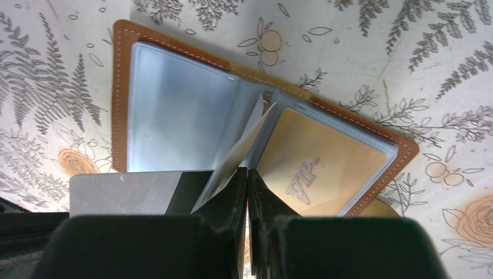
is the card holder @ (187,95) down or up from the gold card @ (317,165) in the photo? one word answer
up
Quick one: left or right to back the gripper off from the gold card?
left
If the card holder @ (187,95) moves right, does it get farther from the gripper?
no
